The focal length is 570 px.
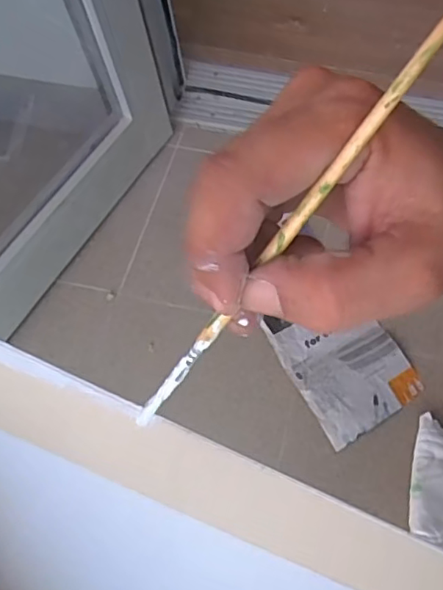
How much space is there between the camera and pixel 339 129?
159 millimetres

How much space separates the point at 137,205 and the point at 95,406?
0.853 m

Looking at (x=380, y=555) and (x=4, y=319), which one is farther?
(x=4, y=319)

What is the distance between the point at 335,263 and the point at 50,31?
91.9 cm

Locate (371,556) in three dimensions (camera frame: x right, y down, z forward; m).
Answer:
(0.059, 0.099, 0.230)

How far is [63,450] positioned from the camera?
0.702 feet

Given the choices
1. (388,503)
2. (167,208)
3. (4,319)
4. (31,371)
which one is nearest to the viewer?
(31,371)

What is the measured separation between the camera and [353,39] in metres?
1.075

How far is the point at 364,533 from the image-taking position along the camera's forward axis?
0.759ft

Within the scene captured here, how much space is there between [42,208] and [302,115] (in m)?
0.740

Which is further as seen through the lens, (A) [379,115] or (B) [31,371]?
(B) [31,371]

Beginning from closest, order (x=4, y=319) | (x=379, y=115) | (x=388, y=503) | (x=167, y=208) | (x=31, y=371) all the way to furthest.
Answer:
(x=379, y=115) < (x=31, y=371) < (x=388, y=503) < (x=4, y=319) < (x=167, y=208)

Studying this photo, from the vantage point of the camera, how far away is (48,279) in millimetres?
951

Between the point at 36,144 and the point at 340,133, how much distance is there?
95.5 centimetres

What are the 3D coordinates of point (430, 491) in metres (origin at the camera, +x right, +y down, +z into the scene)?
(0.267, 0.245, 0.736)

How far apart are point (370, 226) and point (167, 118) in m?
0.904

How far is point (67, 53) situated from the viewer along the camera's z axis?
947 mm

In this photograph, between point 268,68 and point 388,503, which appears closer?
point 388,503

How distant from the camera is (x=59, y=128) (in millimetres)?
1096

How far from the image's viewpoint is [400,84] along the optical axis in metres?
0.148

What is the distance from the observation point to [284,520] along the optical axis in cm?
22.6

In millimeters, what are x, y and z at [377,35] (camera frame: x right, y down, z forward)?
(319, -531, 1073)
